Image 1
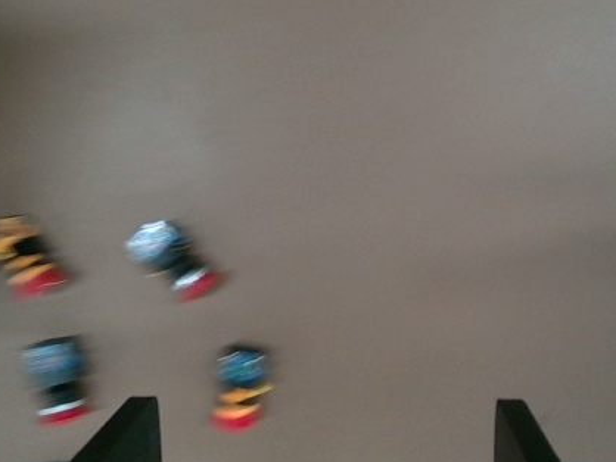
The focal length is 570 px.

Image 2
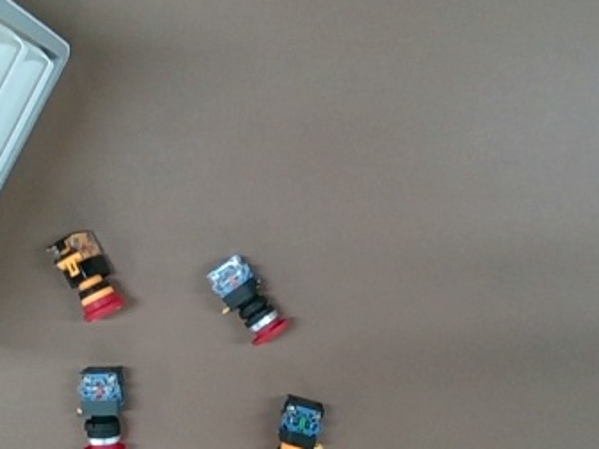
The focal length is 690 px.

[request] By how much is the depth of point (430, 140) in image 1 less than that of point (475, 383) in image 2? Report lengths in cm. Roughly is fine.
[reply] 10
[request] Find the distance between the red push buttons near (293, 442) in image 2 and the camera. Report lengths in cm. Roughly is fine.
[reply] 60
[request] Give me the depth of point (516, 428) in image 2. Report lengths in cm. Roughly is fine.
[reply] 64
